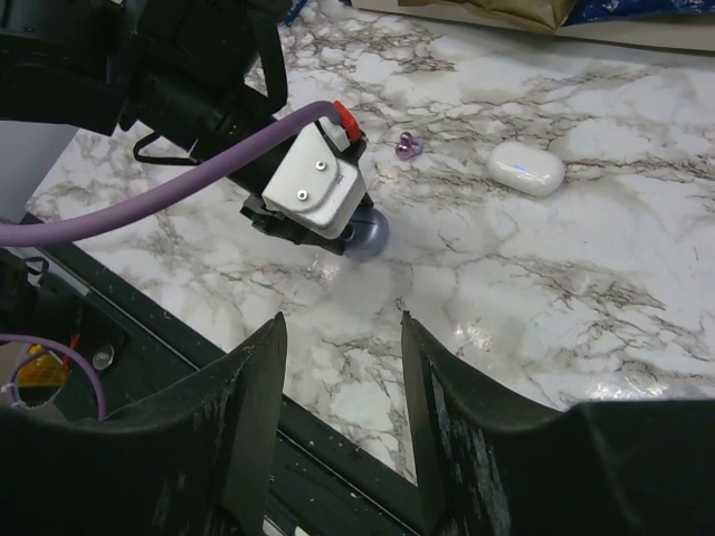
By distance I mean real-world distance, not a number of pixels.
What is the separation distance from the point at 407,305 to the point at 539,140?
19.6cm

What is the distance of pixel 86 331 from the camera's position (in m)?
0.514

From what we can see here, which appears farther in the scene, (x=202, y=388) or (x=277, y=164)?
(x=277, y=164)

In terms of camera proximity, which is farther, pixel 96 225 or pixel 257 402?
pixel 96 225

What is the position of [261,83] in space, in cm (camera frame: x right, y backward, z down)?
(-12.9, -57.1, -24.5)

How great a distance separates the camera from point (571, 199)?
0.374 metres

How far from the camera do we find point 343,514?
352mm

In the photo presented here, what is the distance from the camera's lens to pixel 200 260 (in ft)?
1.641

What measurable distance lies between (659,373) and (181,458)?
1.129 feet

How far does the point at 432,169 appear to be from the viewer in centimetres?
43.3

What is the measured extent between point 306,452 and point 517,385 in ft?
0.615

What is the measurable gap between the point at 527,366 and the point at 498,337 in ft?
0.102

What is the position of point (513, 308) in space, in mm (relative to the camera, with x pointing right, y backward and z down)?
(125, -359, 31)

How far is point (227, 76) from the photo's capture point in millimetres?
257

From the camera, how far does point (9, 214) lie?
68.5 cm

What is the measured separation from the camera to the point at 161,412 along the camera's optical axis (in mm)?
72

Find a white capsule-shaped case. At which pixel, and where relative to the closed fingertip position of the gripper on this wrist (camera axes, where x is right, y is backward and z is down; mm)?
(525,168), offset (147, -224, -107)

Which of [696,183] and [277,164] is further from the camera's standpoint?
[696,183]
